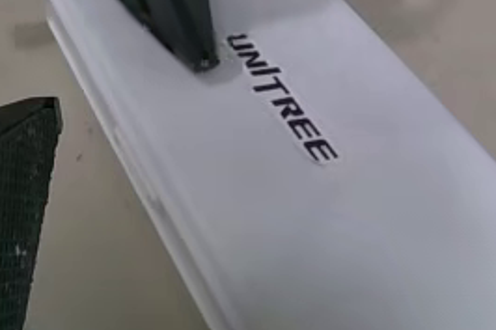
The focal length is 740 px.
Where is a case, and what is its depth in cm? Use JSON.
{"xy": [394, 304], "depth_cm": 17.5}
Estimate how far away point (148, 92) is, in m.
0.216
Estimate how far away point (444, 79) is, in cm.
25.5
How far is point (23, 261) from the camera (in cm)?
8.6
